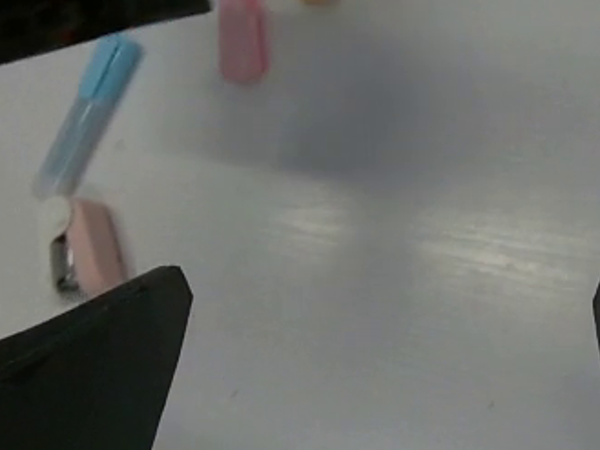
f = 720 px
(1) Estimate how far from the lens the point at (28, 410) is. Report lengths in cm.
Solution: about 9.8 cm
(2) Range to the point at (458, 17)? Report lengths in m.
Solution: about 0.369 m
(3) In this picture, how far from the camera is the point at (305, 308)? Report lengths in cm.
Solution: about 39.1 cm
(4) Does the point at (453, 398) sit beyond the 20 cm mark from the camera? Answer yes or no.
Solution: yes
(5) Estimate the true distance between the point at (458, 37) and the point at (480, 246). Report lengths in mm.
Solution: about 112 mm
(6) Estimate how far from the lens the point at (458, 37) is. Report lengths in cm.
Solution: about 36.8 cm
